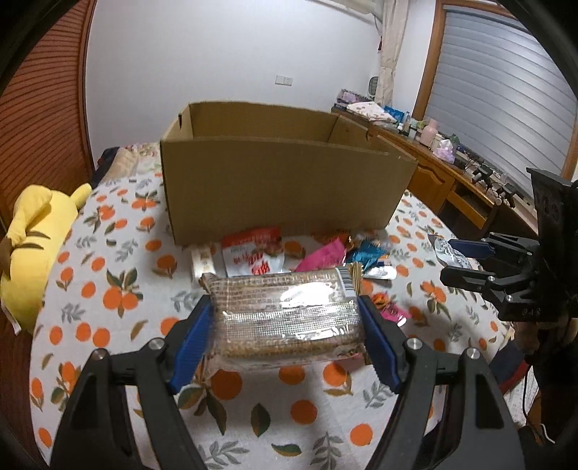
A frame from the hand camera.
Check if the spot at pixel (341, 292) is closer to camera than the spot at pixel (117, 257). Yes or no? yes
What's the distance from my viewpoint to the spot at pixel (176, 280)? 19.9 centimeters or so.
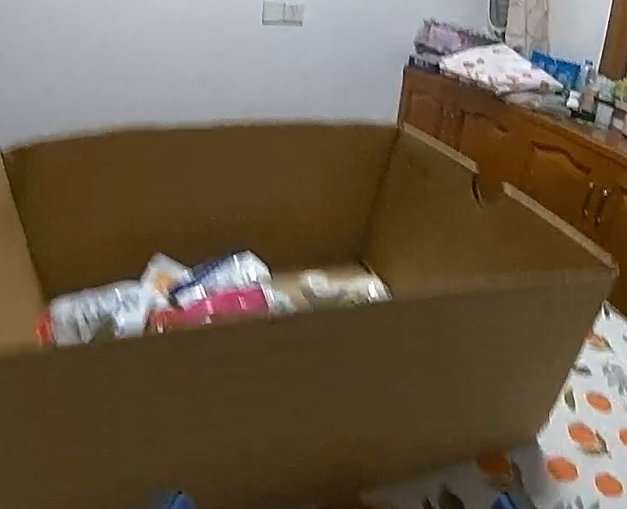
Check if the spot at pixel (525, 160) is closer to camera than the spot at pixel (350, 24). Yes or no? yes
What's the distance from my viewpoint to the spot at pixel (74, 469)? 16.8 centimeters or so.
